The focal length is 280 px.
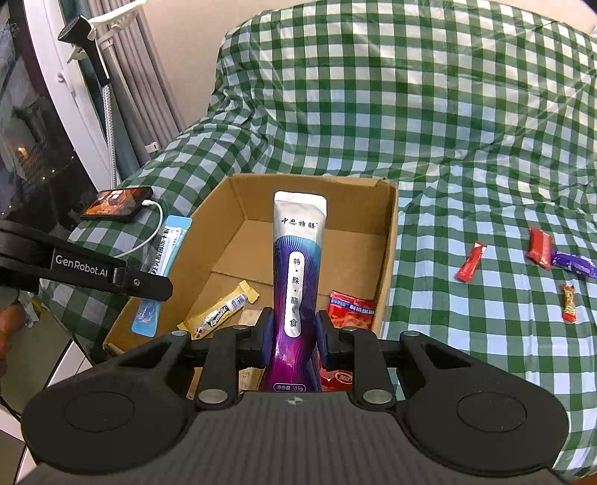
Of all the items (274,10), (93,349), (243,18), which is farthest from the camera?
(243,18)

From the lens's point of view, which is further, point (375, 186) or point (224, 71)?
point (224, 71)

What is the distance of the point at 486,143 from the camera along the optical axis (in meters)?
0.493

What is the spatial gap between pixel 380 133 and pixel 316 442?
0.658 m

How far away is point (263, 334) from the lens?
0.101m

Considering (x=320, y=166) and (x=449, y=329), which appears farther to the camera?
(x=320, y=166)

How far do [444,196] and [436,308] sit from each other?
0.874 ft

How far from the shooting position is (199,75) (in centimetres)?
84.2

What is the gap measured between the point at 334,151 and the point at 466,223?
359mm

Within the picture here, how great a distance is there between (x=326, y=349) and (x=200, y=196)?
46.9 cm

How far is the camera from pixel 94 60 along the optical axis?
1.636 ft

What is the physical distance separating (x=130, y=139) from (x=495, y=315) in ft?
3.508

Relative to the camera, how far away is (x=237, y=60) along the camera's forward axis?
605mm

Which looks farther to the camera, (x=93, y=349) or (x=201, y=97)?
(x=201, y=97)

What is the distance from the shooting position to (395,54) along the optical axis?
48.0cm

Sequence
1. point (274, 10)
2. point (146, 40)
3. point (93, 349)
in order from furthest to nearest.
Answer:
1. point (146, 40)
2. point (274, 10)
3. point (93, 349)

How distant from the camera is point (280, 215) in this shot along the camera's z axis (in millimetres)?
141

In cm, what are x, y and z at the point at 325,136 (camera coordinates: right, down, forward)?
(7.6, -27.8, 64.8)

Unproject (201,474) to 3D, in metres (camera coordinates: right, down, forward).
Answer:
(-0.016, 0.038, 0.033)

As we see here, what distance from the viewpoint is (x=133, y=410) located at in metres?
0.045

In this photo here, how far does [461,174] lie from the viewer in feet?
1.724

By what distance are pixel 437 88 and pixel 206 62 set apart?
0.769 metres

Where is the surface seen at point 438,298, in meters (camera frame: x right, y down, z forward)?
(0.206, 0.071, 0.362)
